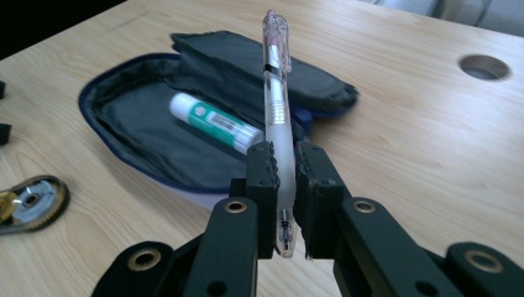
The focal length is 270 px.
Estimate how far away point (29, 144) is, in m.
0.283
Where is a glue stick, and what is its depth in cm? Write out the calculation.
Position in the image: (224, 126)
Edges: (209, 134), (221, 111)
Apparent span = sqrt((221 - 209)^2 + (134 - 111)^2) = 26 px
Physical span ≈ 2.3 cm
Depth = focal length * physical span / apparent span = 270 * 2.3 / 26 = 23.9 cm
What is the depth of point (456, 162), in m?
0.227
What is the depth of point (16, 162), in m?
0.268
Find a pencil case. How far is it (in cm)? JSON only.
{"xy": [211, 71], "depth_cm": 27.8}
